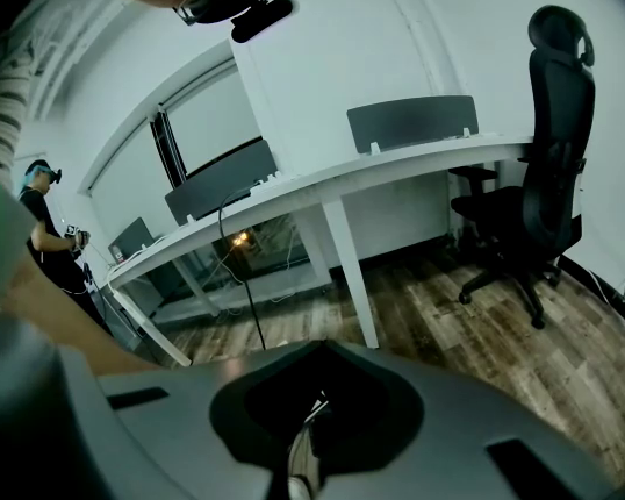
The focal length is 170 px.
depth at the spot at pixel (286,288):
130 centimeters
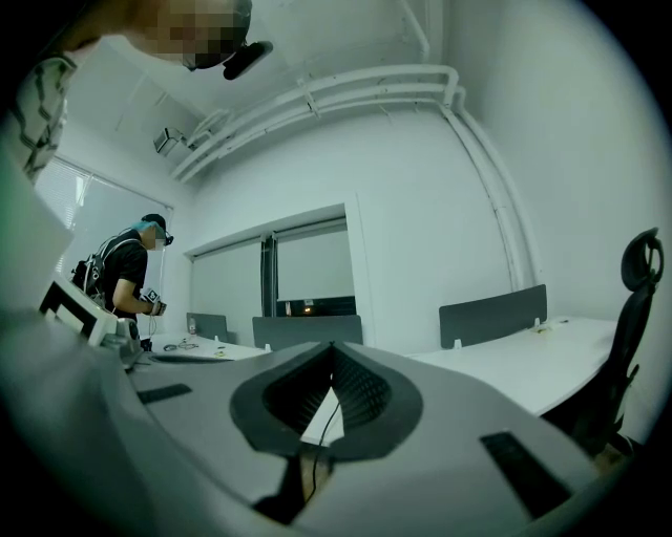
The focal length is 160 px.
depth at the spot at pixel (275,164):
137 centimeters
